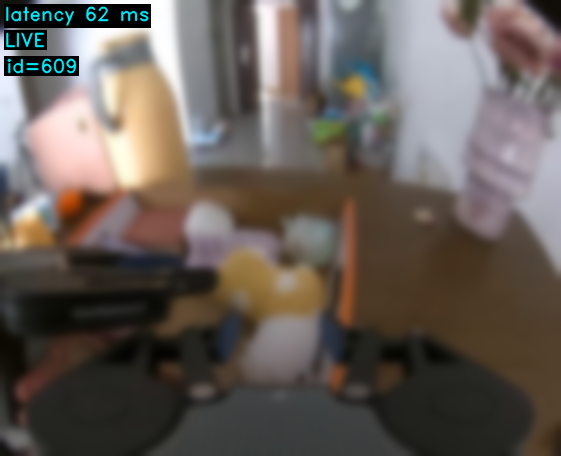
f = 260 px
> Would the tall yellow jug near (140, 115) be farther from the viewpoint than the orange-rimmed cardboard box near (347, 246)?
Yes.
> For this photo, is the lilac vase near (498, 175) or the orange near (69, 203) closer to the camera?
That would be the lilac vase.
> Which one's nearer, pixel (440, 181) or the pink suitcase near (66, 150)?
the pink suitcase near (66, 150)
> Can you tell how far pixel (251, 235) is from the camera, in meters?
Looks like 0.283 m.
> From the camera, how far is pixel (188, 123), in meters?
It's 2.505 m away.
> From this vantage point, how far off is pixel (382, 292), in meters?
0.286 m or so.
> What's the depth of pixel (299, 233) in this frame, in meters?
It's roughly 0.280 m from the lens.
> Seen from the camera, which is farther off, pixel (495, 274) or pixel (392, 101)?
Pixel (392, 101) is more distant.
